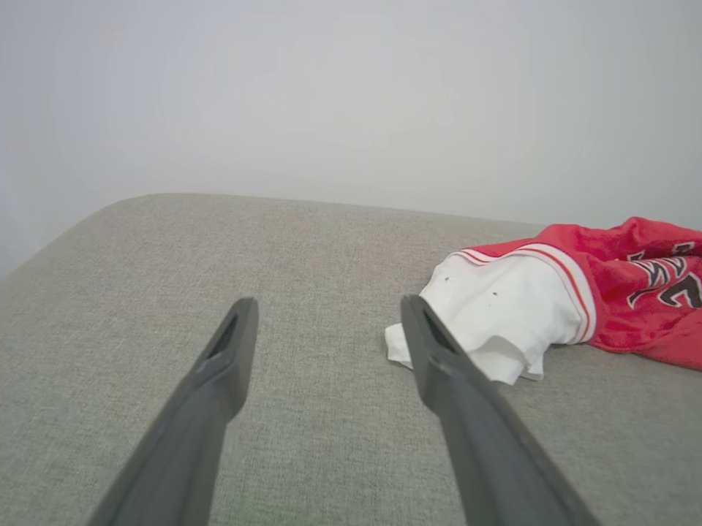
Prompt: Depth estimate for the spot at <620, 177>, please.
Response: 56.9 cm, roughly.

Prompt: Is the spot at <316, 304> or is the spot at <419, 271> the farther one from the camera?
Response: The spot at <419, 271> is further.

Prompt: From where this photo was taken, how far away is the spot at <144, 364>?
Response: It's roughly 22.5 cm from the lens.

